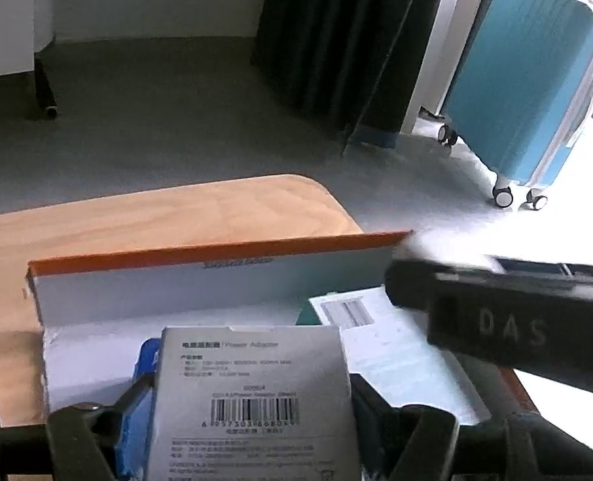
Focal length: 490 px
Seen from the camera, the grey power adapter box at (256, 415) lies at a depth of 12.5 cm.
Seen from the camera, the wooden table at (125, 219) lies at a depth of 32.0 cm.
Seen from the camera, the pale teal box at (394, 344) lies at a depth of 24.9 cm.
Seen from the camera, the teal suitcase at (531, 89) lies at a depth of 111.5 cm.
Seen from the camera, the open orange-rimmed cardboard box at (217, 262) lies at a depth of 26.1 cm.
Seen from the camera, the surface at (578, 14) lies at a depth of 93.6 cm.
